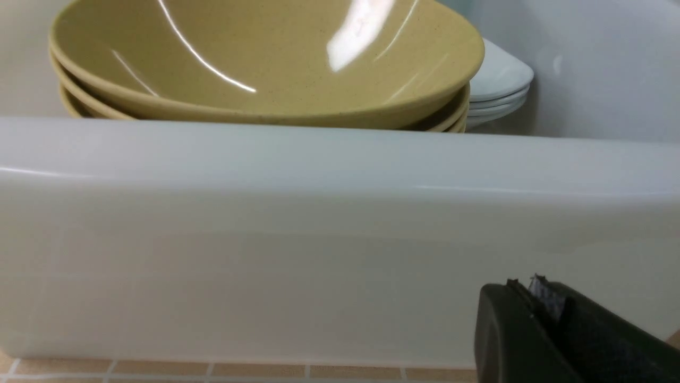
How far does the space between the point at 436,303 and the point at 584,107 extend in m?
0.23

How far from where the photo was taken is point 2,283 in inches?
6.52

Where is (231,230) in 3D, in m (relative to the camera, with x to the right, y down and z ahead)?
(-0.033, 0.010, 0.145)

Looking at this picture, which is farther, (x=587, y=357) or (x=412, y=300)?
(x=412, y=300)

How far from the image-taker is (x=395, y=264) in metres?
0.16

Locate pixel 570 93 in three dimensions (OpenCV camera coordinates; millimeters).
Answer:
(169, -77, 358)

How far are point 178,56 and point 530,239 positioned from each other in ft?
0.83

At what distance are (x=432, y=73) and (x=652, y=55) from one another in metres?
0.12

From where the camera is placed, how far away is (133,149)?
0.14 meters

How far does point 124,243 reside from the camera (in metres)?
0.15

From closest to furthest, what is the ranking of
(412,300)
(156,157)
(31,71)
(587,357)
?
(587,357)
(156,157)
(412,300)
(31,71)

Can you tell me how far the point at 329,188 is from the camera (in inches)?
5.23

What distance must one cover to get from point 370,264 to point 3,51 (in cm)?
22.9

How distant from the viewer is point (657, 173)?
13.5cm

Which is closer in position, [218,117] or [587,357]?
[587,357]

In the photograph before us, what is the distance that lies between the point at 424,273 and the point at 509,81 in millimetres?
290

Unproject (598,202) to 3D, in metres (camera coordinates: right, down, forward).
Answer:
(0.071, 0.002, 0.133)

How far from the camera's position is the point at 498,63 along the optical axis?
16.95 inches

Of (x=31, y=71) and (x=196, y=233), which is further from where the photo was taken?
(x=31, y=71)

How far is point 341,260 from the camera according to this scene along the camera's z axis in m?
0.16

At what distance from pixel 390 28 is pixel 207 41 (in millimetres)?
124

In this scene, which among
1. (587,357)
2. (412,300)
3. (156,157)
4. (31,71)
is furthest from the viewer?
(31,71)

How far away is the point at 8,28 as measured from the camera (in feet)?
0.83
